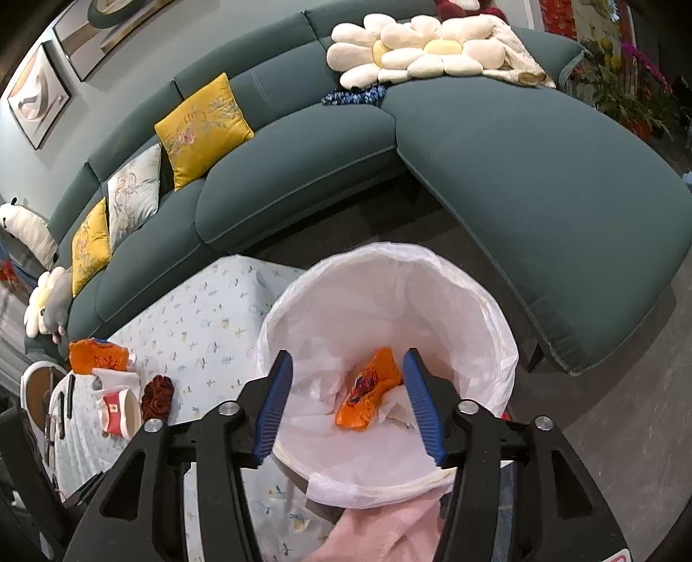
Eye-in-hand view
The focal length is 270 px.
**Which is farther from the spot the photo was taken from, the bin at (498, 329) or the point at (193, 279)?**
the point at (193, 279)

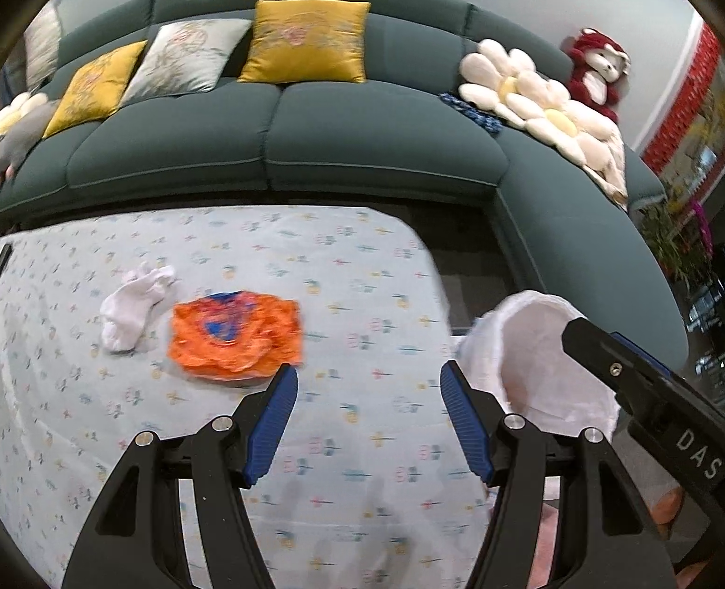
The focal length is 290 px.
**Which is farther from the spot the photo was taken from, the worktop at (366, 286) or the point at (460, 109)?**
the point at (460, 109)

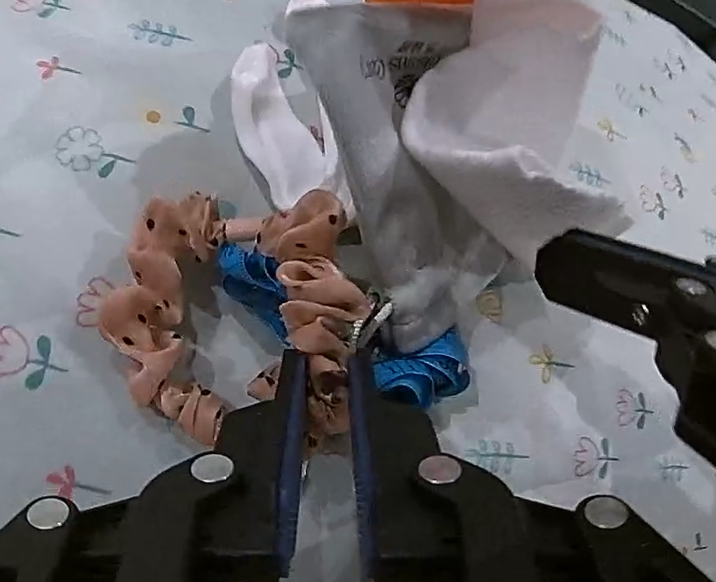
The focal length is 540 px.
**Which is farther from the spot the photo was taken from, the pink dotted scrunchie at (184, 320) or the point at (582, 111)?**
the point at (582, 111)

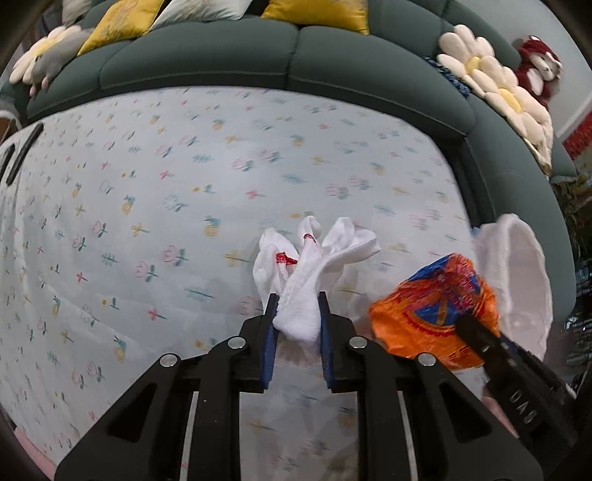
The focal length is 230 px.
**Which is farther from the spot the photo was taken from, the point at (360, 90) or the counter at (155, 207)?**
the point at (360, 90)

